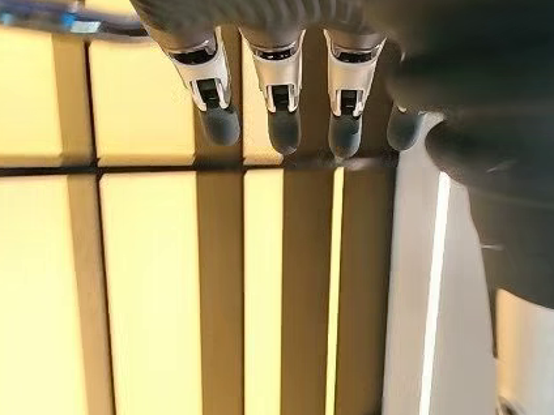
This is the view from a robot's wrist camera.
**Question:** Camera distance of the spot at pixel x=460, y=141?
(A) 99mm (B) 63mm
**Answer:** B

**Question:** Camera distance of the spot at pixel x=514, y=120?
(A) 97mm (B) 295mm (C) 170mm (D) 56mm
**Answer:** D

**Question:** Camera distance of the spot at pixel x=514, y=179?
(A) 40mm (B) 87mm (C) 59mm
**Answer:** C

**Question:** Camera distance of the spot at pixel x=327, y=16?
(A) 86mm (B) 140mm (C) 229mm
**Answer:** A

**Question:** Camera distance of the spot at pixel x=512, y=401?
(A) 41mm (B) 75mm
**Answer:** B

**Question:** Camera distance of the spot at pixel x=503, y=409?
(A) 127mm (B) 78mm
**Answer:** B

